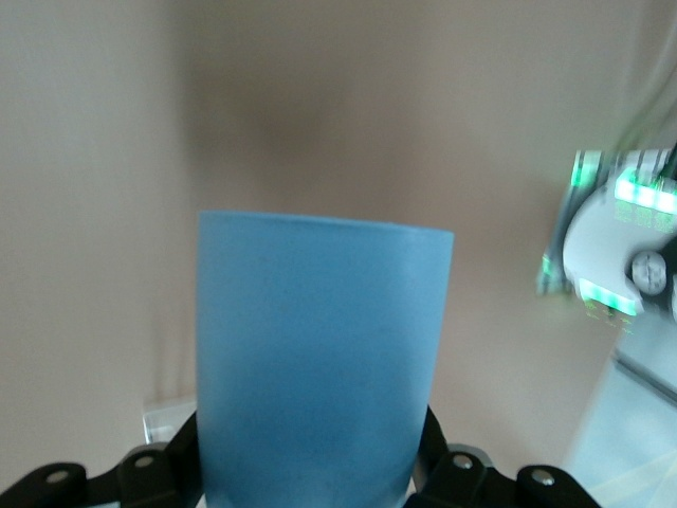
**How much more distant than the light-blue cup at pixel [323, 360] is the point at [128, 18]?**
roughly 19.2 centimeters

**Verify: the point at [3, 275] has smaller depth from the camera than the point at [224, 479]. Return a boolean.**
false

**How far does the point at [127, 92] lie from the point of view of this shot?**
roughly 30.2 centimeters

